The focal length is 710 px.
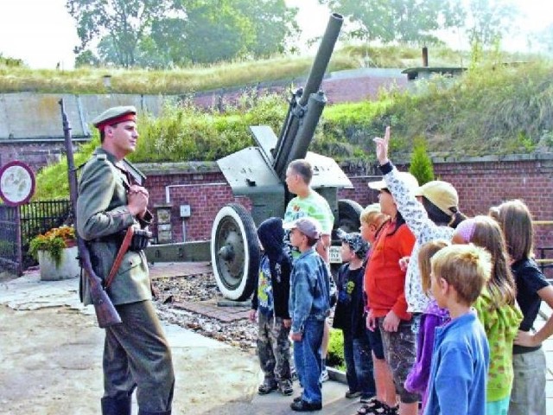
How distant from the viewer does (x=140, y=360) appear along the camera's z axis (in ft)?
12.3

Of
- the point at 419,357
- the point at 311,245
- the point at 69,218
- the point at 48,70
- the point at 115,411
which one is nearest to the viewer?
the point at 419,357

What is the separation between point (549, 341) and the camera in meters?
6.23

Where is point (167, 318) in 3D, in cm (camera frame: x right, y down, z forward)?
(-121, 123, 790)

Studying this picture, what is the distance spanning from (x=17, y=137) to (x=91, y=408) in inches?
834

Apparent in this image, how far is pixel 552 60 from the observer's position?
45.0 feet

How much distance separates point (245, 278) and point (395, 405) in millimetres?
3566

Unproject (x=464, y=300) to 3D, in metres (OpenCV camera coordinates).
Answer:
(0.72, 0.36, 2.75)

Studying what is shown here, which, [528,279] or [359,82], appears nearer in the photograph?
[528,279]

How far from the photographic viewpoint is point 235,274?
8211 millimetres

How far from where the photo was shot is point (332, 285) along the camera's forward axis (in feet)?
17.0

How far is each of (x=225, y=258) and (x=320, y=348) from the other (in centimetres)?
344

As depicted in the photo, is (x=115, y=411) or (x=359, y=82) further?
(x=359, y=82)

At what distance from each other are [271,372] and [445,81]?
1135 centimetres

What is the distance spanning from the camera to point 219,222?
835cm

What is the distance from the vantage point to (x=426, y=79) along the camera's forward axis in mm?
16484

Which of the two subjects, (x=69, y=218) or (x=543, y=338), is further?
(x=69, y=218)

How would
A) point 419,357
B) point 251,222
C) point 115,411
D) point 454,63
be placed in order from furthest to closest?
point 454,63 → point 251,222 → point 115,411 → point 419,357

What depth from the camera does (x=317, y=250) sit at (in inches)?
211

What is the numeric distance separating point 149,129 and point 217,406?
36.8 feet

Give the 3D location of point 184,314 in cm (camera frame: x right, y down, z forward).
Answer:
(-104, 121, 809)

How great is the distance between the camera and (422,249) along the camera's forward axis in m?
3.28

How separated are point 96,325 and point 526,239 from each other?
5425 mm
